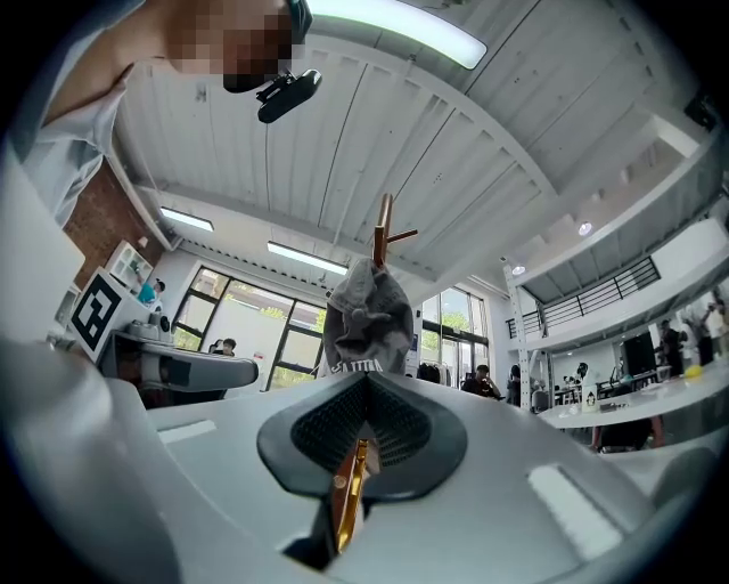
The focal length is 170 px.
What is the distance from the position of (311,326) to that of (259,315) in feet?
4.19

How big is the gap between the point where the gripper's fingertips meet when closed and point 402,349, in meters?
0.14

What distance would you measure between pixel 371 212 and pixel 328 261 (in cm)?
85.7

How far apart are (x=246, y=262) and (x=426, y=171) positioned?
4.05 metres

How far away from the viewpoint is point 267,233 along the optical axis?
2587 mm

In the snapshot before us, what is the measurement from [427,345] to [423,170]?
4480 mm

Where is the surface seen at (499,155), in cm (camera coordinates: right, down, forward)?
(117.8, -117.8, 105.0)

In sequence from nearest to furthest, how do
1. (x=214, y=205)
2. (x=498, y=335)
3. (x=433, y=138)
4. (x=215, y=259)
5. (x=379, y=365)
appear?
(x=379, y=365), (x=433, y=138), (x=214, y=205), (x=215, y=259), (x=498, y=335)

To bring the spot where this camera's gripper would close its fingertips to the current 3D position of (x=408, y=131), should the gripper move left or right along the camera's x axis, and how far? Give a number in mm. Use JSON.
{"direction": "right", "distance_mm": 362}

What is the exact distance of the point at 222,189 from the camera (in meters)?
1.80

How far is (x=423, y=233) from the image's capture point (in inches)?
81.34

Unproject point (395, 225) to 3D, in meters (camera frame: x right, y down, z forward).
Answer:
(0.375, -0.796, 2.035)

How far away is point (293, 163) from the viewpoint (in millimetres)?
1495

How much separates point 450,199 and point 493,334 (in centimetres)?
613.2

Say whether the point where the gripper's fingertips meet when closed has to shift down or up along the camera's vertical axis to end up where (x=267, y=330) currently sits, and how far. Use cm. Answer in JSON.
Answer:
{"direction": "down", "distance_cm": 88.1}

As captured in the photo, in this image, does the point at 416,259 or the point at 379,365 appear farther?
the point at 416,259

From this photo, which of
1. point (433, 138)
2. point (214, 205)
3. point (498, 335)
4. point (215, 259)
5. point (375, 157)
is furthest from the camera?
point (498, 335)

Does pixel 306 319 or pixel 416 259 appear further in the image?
pixel 306 319

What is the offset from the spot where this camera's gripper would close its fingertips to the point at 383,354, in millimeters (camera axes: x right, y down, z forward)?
(31, 32, 112)

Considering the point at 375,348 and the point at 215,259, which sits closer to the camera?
the point at 375,348

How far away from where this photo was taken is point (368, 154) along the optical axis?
1345 mm

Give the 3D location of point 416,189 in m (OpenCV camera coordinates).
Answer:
(0.519, -1.017, 1.575)

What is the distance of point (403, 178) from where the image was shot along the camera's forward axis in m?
1.49

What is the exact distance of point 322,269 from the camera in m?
3.34

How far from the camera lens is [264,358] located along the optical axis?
131.70 inches

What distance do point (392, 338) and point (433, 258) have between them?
2.48 m

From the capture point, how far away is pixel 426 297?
2.92 m
